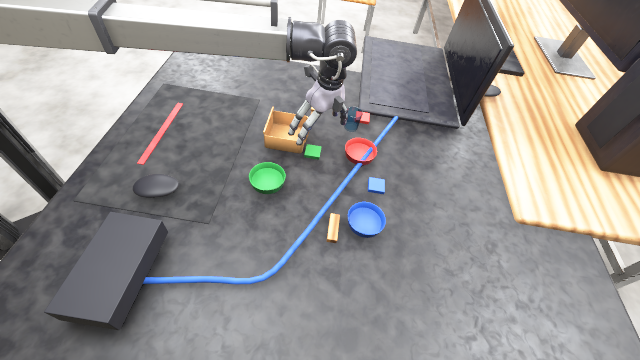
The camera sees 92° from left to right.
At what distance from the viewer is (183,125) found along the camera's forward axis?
1.078m

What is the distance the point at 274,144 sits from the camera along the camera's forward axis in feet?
3.397

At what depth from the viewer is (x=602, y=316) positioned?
811 mm

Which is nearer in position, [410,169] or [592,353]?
[592,353]

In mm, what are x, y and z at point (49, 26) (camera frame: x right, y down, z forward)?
(-484, -274, 559)

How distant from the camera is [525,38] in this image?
173.8cm

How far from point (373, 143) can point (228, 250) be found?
0.603 metres

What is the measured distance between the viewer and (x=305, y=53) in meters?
0.611

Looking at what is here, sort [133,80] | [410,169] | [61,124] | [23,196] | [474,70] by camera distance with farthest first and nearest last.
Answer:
[133,80]
[61,124]
[23,196]
[474,70]
[410,169]

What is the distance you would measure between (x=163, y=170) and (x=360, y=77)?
2.908 feet

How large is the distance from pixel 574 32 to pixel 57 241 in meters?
2.233

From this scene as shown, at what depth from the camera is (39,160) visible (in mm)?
1199

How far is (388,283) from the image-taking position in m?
0.808

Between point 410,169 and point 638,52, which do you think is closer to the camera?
point 410,169

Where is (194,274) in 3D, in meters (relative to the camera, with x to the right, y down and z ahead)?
(-0.310, 0.234, 0.773)

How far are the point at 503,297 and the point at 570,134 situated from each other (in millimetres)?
827

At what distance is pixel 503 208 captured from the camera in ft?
3.281

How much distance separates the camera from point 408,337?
0.732 meters

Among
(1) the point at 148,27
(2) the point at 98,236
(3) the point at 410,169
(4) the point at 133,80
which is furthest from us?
(4) the point at 133,80

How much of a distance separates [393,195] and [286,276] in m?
0.421

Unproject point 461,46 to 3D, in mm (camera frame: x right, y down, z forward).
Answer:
(598, -564, 1322)

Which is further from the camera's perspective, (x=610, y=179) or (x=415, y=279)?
(x=610, y=179)

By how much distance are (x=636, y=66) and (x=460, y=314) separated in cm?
104.1
